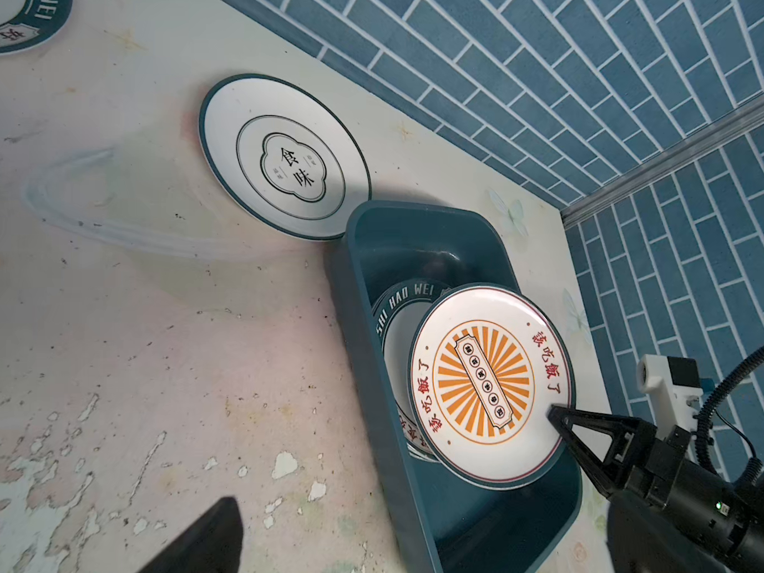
(1) Sideways adjustment for the cloud-outline plate @ column 288, row 162 (cm)? Leave out the unit. Count right as positive.
Solution: -13.9
(2) Relative to where the hand is now, is the teal plastic bin @ column 458, row 537 left or right?
Solution: right
(3) For the gripper to line up with the cloud-outline plate @ column 288, row 162, what vertical move in the end effector's frame is needed (cm)? Leave out the unit. Positive means up.
Solution: +2.8
